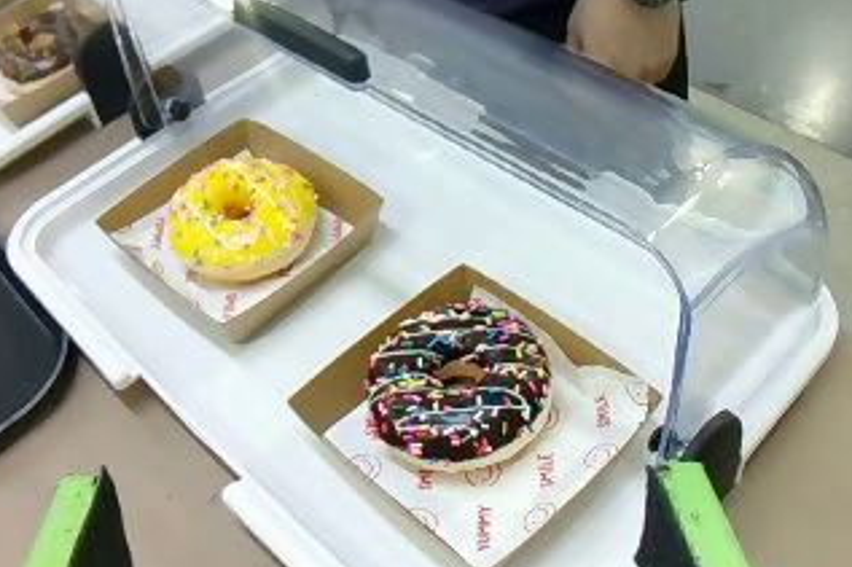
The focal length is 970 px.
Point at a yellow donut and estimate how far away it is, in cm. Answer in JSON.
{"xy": [243, 216], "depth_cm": 60.4}
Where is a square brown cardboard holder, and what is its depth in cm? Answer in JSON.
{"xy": [345, 192], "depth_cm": 60.4}
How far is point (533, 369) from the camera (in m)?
0.480
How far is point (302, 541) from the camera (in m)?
0.431
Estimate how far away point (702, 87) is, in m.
2.080
